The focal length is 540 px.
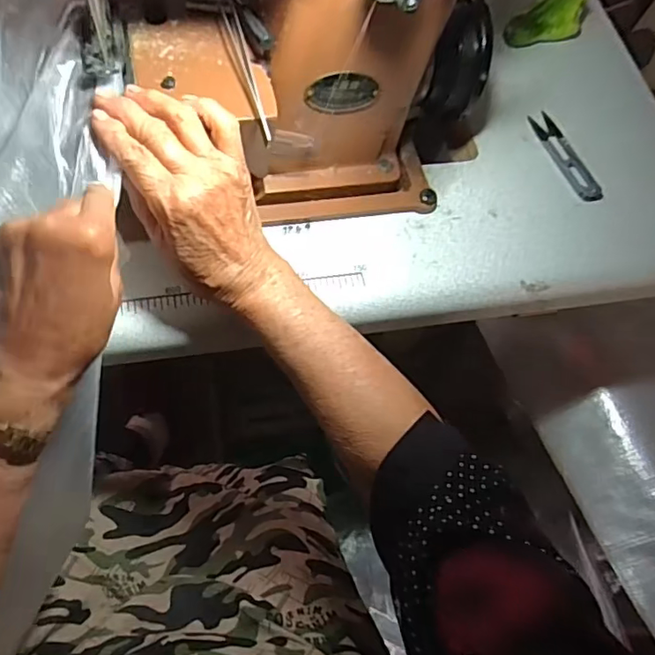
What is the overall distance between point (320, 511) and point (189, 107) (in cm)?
48.2

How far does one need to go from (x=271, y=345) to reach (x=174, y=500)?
0.394 m

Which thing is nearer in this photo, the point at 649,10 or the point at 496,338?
the point at 496,338

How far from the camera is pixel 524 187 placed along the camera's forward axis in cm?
52.3

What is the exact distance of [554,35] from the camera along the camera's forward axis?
60.0 centimetres

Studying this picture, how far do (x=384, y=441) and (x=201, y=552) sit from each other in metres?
0.380

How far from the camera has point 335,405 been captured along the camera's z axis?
356 mm

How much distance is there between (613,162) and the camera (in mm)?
536

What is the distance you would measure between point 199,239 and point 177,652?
32.6 centimetres

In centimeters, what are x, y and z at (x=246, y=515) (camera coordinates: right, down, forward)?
(-9.8, 22.4, 61.5)

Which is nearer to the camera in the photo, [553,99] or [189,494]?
[553,99]

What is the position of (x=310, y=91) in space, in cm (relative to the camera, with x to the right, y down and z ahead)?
(-1.5, -16.6, 39.7)

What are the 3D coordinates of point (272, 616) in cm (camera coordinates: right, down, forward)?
(-5.3, 27.3, 48.5)

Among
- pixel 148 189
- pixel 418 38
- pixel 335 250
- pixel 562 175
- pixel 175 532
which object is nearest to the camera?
pixel 148 189

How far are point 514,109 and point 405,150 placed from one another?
5.55 inches

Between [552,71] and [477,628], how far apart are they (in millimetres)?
521

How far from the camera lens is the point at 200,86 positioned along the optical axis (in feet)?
1.229

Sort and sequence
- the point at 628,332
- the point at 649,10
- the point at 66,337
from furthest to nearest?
1. the point at 649,10
2. the point at 628,332
3. the point at 66,337

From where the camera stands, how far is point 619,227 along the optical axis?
1.707 feet

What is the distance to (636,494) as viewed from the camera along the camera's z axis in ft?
2.141

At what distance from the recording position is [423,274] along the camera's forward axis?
46.2 cm

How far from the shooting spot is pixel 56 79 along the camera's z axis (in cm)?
35.6

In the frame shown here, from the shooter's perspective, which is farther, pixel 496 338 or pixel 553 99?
pixel 496 338
